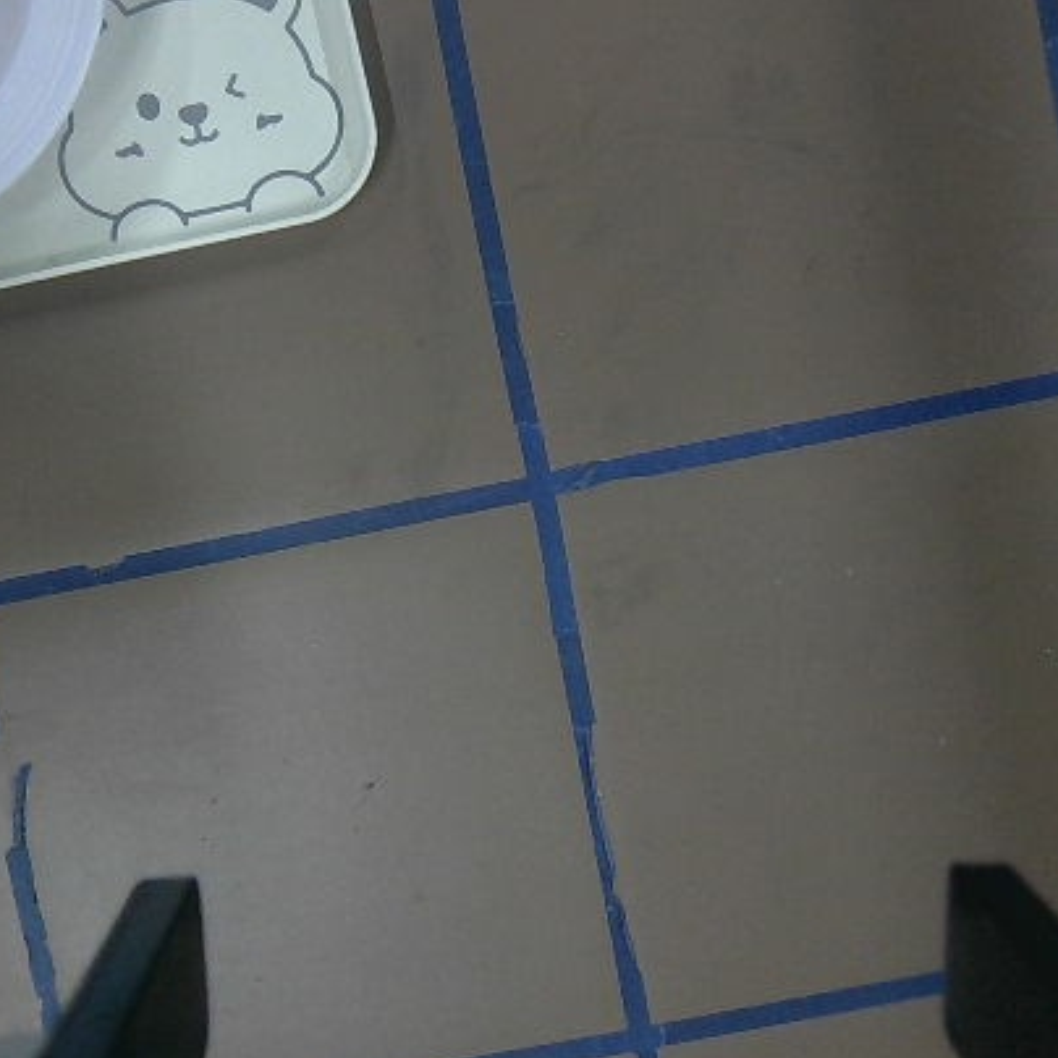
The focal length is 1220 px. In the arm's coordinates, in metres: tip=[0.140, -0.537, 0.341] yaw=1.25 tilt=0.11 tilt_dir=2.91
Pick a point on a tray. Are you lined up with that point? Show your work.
Tray: at (223, 106)
Spot straight below the gripper: (518, 599)
Error right in the image ≈ -0.113 m
Error up in the image ≈ 0.202 m
Image right, in the arm's axes = (cos(yaw), sin(yaw)) = (cos(1.25), sin(1.25)) = (0.315, 0.949)
Image up, in the arm's axes = (-sin(yaw), cos(yaw)) = (-0.949, 0.315)
Move = error right × image right + error up × image up = -0.113 × (0.315, 0.949) + 0.202 × (-0.949, 0.315) = (-0.227, -0.044) m
Goal = tip + move = (0.140, -0.537) + (-0.227, -0.044) = (-0.087, -0.581) m
Length of the move = √((-0.227)² + (-0.044)²) = 0.231 m
Lined up (within 0.02 m)? 0.231 ≥ 0.02, so no
